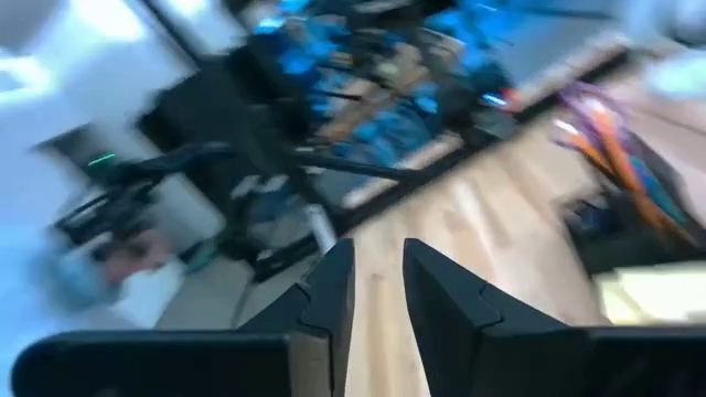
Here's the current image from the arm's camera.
Determine whether pixel (453, 77) or pixel (678, 344) is closer to the camera.
pixel (678, 344)
How much distance separates the camera from pixel (606, 41)?
72.5 cm
How far from the camera would you say pixel (516, 248) is?
49.7 cm
i need the depth for pixel (656, 156)
35.1 cm
What's the camera's distance to pixel (648, 170)?
35.6 cm
What is the distance between pixel (648, 170) and pixel (453, 77), measured point to point?
39.4 cm
Give the depth of pixel (360, 121) relative to the camera.
175.4 cm
